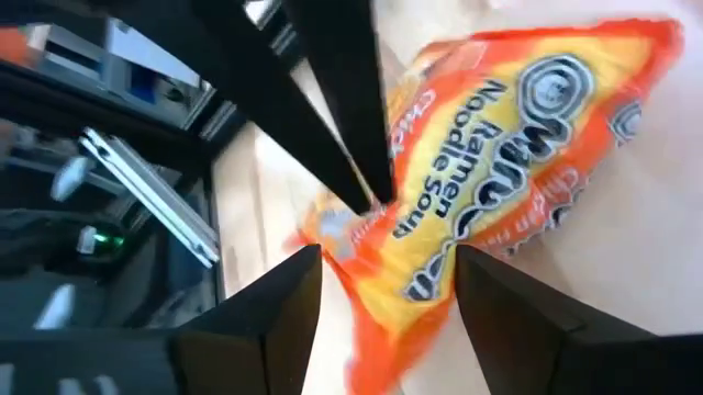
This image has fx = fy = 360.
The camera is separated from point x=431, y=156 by 11.3 centimetres.
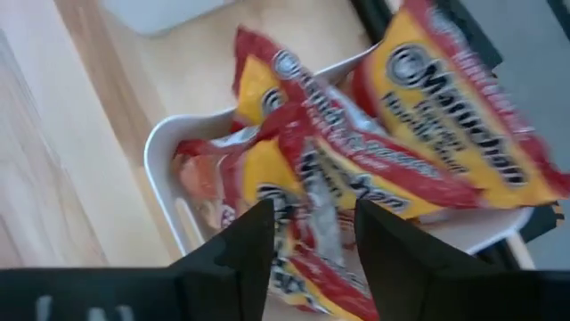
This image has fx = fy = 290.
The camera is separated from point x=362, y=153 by 13.8 centimetres.
